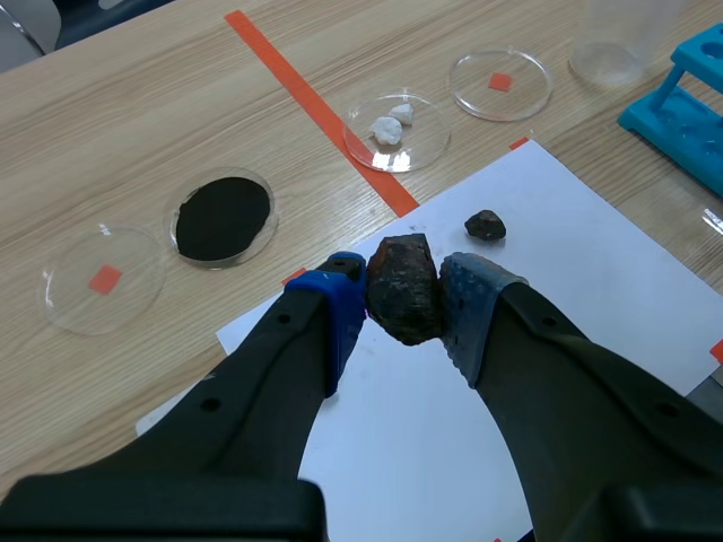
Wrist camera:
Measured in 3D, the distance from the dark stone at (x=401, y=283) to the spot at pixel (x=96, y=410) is 25.3 cm.
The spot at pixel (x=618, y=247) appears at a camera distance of 32.3 cm.
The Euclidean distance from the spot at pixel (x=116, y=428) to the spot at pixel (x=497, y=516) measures 23.9 cm.
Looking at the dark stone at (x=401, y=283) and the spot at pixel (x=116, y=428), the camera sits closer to the dark stone at (x=401, y=283).
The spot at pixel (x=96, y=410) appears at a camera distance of 28.8 cm.
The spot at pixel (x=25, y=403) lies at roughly 29.3 cm from the camera.
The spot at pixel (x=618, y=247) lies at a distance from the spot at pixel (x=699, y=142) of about 12.1 cm.
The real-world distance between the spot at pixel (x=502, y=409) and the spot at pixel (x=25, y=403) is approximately 32.1 cm.
